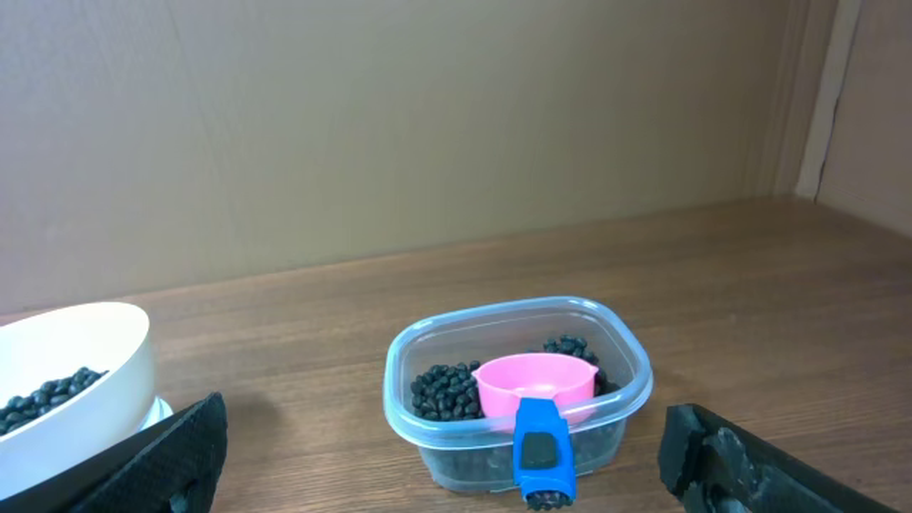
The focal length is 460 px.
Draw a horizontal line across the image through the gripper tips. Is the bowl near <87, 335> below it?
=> no
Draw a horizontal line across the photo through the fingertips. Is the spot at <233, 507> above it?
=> no
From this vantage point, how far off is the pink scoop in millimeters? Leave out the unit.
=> 309
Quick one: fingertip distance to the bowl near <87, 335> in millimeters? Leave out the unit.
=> 398
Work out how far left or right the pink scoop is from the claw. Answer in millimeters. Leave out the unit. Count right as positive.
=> 66
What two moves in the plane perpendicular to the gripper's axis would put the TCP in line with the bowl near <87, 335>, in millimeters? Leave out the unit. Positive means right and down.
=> [-292, 139]
